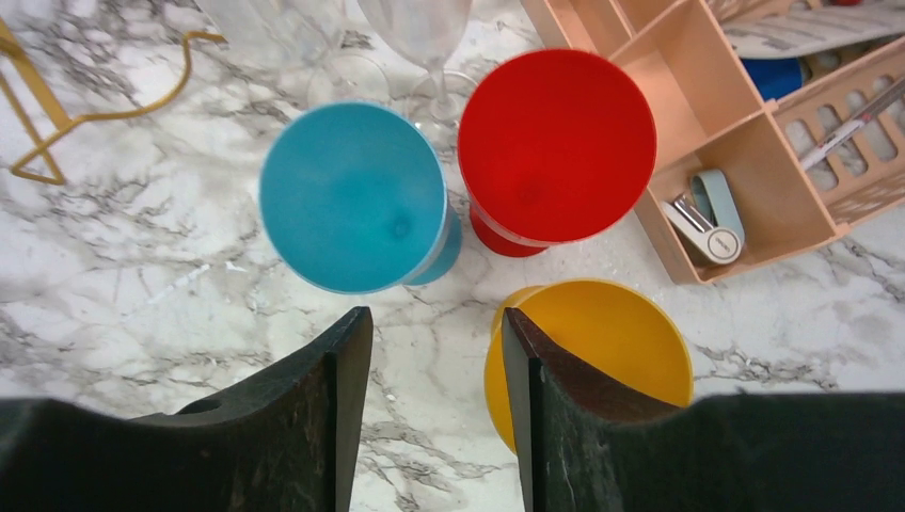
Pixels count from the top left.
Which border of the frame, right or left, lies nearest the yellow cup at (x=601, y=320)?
right
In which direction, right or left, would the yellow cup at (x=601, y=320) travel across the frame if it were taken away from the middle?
right
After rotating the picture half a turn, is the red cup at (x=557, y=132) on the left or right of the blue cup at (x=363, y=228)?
left
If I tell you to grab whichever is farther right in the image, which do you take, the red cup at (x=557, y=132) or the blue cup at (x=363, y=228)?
the red cup
